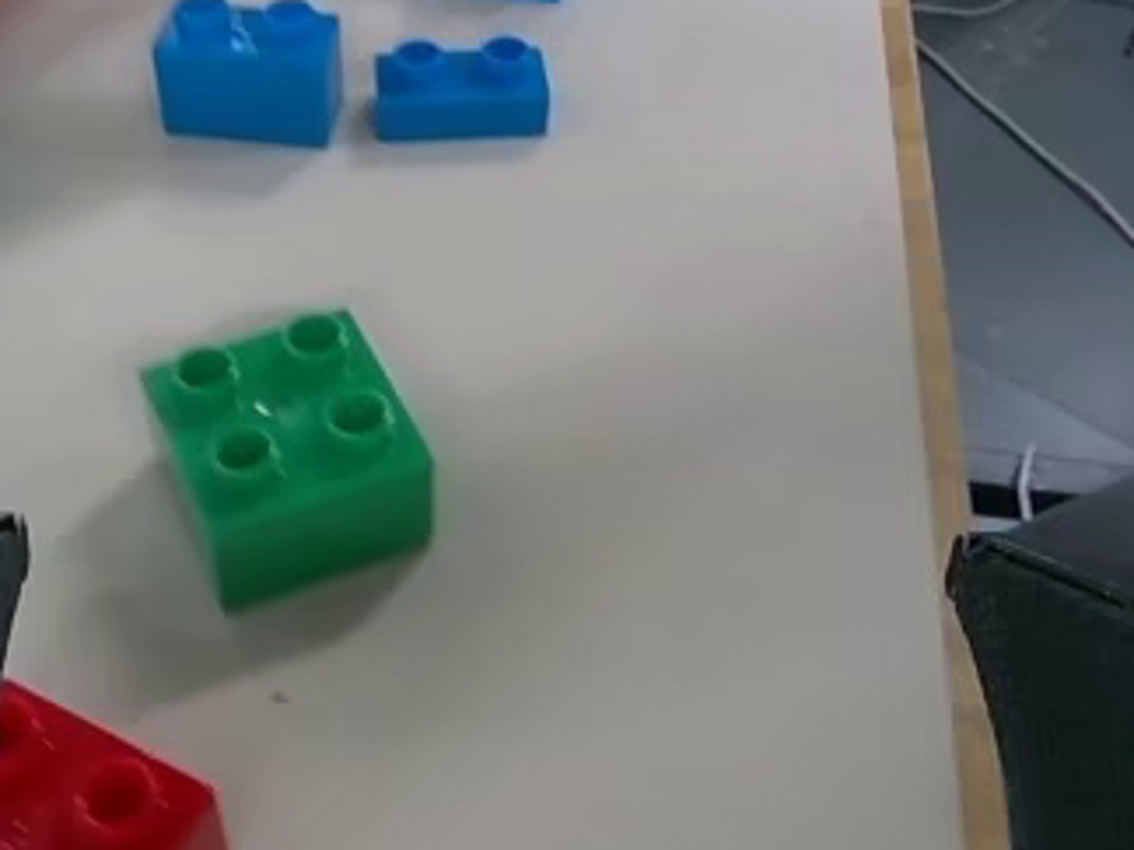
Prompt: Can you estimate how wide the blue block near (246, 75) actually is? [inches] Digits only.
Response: 1

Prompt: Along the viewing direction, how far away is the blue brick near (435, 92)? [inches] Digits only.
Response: 10

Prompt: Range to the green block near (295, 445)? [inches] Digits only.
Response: 8

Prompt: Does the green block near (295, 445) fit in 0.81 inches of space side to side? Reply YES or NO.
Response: NO

